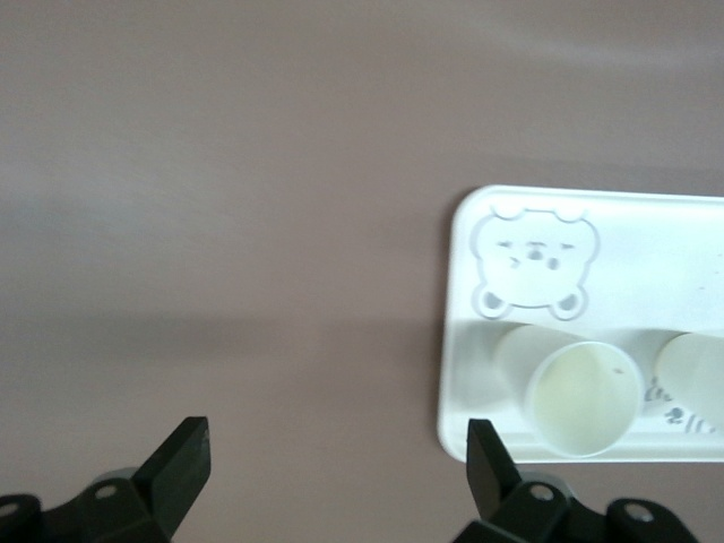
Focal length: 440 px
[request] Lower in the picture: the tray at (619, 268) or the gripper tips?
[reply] The gripper tips.
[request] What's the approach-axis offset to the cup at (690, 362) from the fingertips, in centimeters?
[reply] 16 cm.
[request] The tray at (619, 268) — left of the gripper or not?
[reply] No.
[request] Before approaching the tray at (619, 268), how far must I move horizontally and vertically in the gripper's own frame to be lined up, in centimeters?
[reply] Right 21 cm / up 5 cm.
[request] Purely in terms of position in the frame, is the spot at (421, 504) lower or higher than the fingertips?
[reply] Lower.
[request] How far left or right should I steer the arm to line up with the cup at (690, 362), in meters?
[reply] Right 0.25 m.
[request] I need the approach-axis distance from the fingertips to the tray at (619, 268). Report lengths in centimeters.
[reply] 19 cm.
